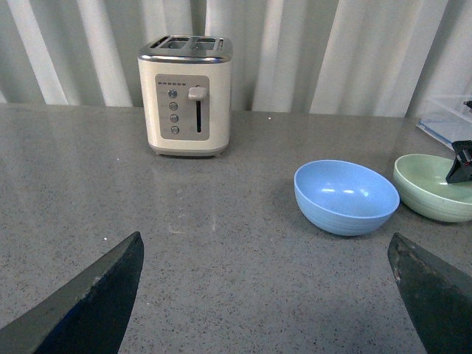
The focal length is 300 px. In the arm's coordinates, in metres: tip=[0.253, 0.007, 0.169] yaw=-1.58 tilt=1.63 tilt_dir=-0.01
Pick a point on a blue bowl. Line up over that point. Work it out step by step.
Blue bowl: pixel (341, 195)
Going straight down, the gripper lands: below the picture
Error right in the picture ≈ 0.154 m
Error up in the picture ≈ 0.300 m
Picture right, in the arm's axes = (cos(yaw), sin(yaw)) = (cos(-1.58), sin(-1.58)) = (-0.009, -1.000)
Picture up, in the arm's axes = (-sin(yaw), cos(yaw)) = (1.000, -0.009)
Move = error right · picture right + error up · picture up = 0.154 · (-0.009, -1.000) + 0.300 · (1.000, -0.009) = (0.299, -0.157) m
New position = tip + move = (0.253, 0.007) + (0.299, -0.157) = (0.552, -0.150) m
Length of the move = √(0.299² + (-0.157)²) = 0.338 m
Lined up already (within 0.02 m)? 0.338 ≥ 0.02, so no
